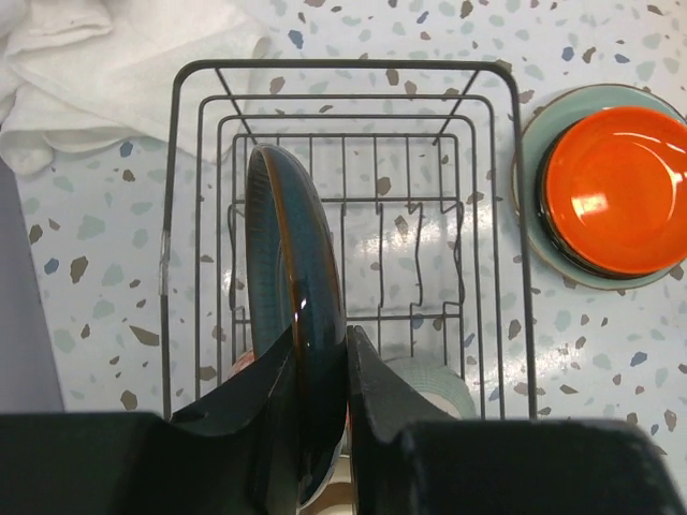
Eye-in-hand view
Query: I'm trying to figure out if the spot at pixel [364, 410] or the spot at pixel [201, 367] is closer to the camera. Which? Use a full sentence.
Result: In the depth comparison of the spot at pixel [364, 410] and the spot at pixel [201, 367], the closer one is the spot at pixel [364, 410].
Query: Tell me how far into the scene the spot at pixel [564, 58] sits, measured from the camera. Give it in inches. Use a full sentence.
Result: The spot at pixel [564, 58] lies at roughly 16.7in from the camera.
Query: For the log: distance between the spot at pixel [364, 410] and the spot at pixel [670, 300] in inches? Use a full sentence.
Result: In the real scene, the spot at pixel [364, 410] and the spot at pixel [670, 300] are separated by 18.4in, point to point.
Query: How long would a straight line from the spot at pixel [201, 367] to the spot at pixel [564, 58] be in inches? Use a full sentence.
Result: The 3D distance between the spot at pixel [201, 367] and the spot at pixel [564, 58] comes to 18.7in.
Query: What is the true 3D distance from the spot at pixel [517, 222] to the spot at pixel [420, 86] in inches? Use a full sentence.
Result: From the spot at pixel [517, 222] to the spot at pixel [420, 86] it is 6.6in.
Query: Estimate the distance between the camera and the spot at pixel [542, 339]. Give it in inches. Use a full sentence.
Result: From where the picture was taken, the spot at pixel [542, 339] is about 16.1in away.
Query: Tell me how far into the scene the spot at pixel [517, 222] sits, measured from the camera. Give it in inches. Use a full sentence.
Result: The z-distance from the camera to the spot at pixel [517, 222] is 16.2in.
